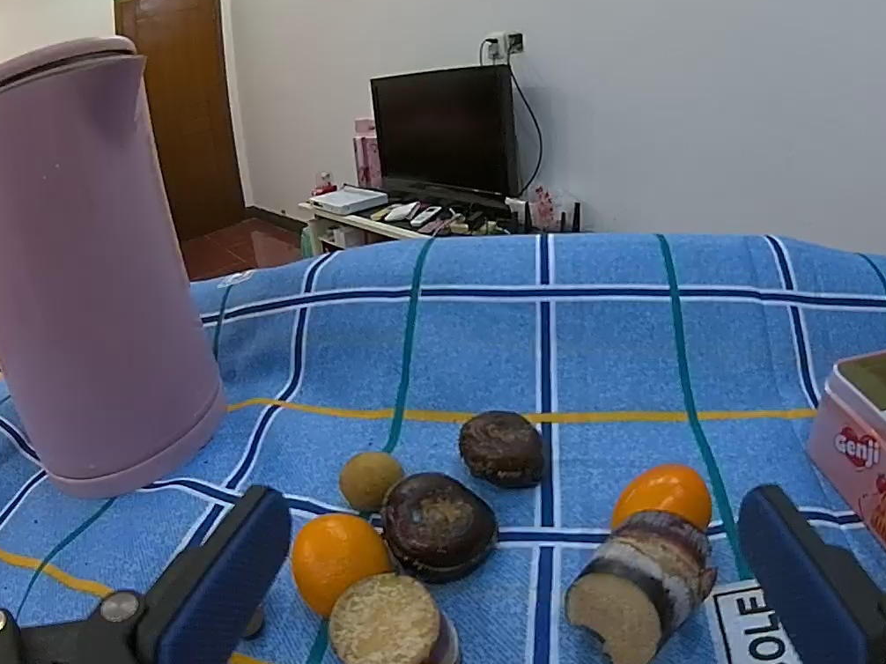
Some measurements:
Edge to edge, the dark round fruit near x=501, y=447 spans 4 cm.
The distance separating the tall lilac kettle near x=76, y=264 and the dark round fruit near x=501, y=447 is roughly 22 cm.
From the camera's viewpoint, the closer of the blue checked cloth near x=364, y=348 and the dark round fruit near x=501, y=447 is the dark round fruit.
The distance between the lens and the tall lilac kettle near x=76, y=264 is 19 cm.
